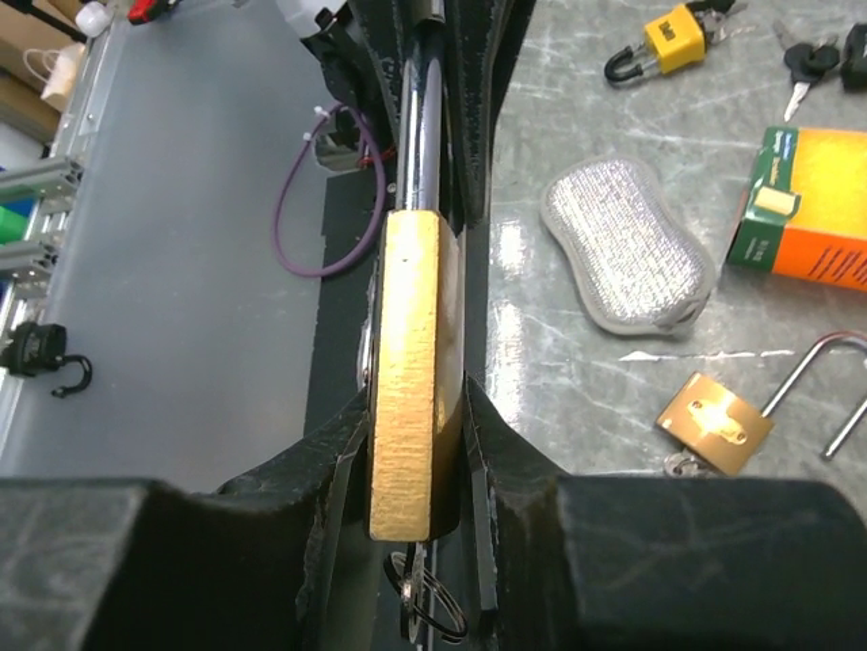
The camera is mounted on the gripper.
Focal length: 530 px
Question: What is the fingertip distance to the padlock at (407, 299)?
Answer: 6.4 cm.

